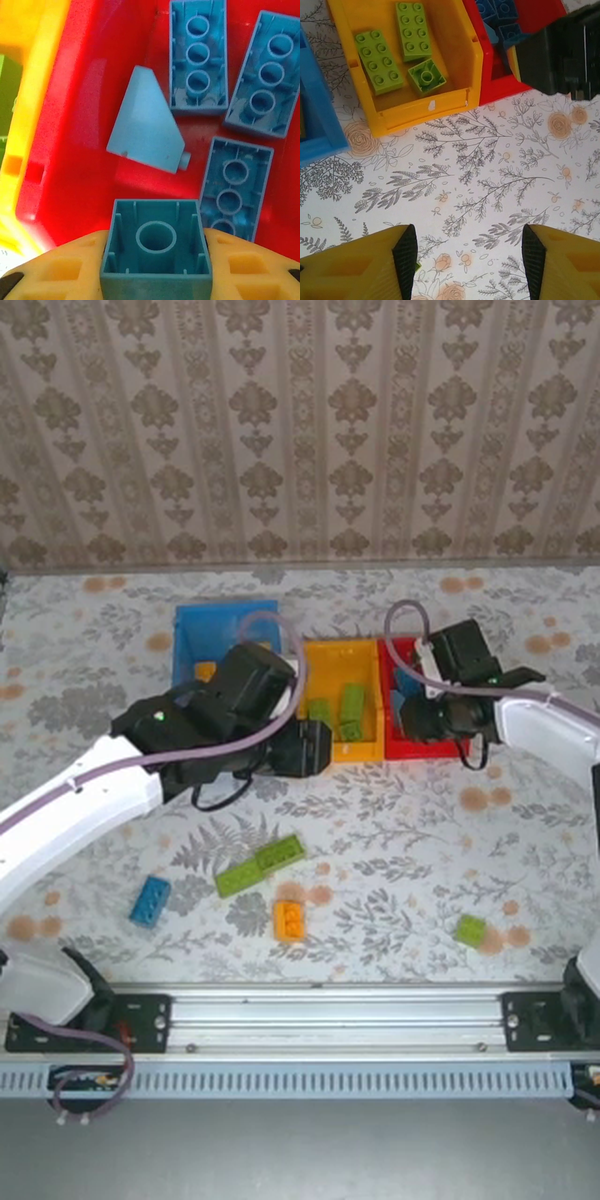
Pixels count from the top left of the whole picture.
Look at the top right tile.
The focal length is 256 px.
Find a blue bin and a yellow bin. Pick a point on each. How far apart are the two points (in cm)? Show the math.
Blue bin: at (312, 96), depth ≈ 16.7 cm
Yellow bin: at (423, 114), depth ≈ 26.3 cm
Difference across the image ≈ 5.8 cm
Depth difference = 26.3 − 16.7 = 9.6 cm
Total distance = √(difference across the image² + depth difference²) = √(5.8² + 9.6²) = 11.2 cm
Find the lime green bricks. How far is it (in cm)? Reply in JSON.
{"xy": [414, 30], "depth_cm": 28.6}
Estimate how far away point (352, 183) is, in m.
0.262
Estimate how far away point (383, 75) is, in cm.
26.8
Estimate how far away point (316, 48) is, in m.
0.270
